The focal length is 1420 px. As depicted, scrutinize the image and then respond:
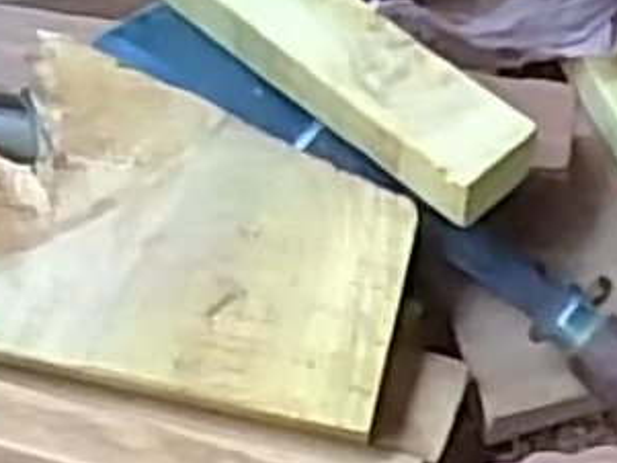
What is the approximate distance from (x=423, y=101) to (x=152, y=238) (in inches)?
4.53

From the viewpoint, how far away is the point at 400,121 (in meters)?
0.530

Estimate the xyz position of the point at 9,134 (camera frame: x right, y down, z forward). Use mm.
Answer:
(-125, -41, 598)

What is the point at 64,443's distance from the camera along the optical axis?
18.80 inches

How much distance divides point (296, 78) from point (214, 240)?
0.241 ft

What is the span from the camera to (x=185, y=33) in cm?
59.6

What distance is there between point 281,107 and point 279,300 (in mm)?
90

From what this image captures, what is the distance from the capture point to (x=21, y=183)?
1.837 ft

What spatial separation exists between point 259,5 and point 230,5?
0.038ft

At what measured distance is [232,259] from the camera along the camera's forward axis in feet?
1.763

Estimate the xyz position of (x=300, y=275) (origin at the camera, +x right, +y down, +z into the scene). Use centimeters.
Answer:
(-0.3, 1.7, 53.4)

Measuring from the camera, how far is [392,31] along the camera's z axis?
0.561 meters

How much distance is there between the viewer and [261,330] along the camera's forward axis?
1.730ft

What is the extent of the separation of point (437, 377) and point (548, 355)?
4.6 centimetres

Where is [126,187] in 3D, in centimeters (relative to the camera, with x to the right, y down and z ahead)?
(-7.0, -1.7, 54.9)

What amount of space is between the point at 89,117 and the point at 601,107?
21.9 cm

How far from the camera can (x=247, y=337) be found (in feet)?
1.730

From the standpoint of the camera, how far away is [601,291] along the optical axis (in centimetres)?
57.2
